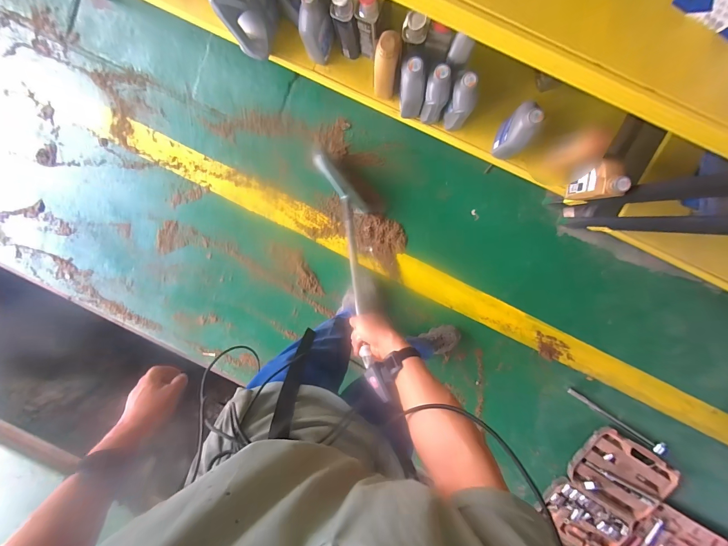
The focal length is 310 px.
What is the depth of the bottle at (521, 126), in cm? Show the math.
Edge pixels: (540, 108), (493, 156)
True size ~ 19.0 cm
Size in pixels = sqrt((540 - 493)**2 + (156 - 108)**2) = 67 px
Distance = focal length * true size / size in pixels = 310 * 19.0 / 67 = 87.9 cm
